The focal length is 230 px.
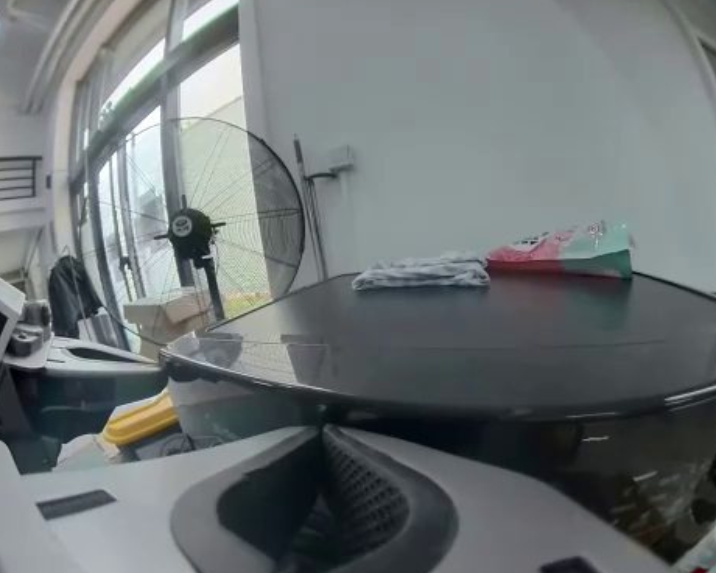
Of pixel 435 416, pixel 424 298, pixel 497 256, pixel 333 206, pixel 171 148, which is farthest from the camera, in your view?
pixel 171 148

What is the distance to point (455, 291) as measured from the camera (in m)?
0.24

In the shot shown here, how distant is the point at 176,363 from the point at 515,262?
0.42 metres

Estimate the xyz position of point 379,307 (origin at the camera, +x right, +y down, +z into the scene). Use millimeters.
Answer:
(20, 20, 224)

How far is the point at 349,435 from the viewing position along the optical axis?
0.08 m

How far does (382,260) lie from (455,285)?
0.54 meters

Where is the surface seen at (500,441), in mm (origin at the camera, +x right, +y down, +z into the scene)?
(60, 61, 79)

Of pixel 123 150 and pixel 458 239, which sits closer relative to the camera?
pixel 458 239

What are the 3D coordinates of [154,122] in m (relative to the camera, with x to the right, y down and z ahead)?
(-1.624, -1.449, 1.318)

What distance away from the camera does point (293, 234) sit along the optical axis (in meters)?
0.86

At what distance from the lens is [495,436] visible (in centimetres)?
7.9

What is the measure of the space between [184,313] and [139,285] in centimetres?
136.0

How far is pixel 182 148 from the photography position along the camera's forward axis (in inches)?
50.48

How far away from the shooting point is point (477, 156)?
0.68 metres

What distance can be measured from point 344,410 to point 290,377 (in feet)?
0.11

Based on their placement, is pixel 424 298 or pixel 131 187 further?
pixel 131 187

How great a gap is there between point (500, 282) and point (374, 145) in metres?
0.69

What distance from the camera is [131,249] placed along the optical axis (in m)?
1.57

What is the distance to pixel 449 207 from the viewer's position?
0.73m

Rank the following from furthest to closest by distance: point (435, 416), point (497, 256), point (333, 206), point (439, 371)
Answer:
point (333, 206)
point (497, 256)
point (439, 371)
point (435, 416)

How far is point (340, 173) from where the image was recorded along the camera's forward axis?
0.79 metres

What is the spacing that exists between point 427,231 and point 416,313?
0.63m

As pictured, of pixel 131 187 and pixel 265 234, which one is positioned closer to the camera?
pixel 265 234
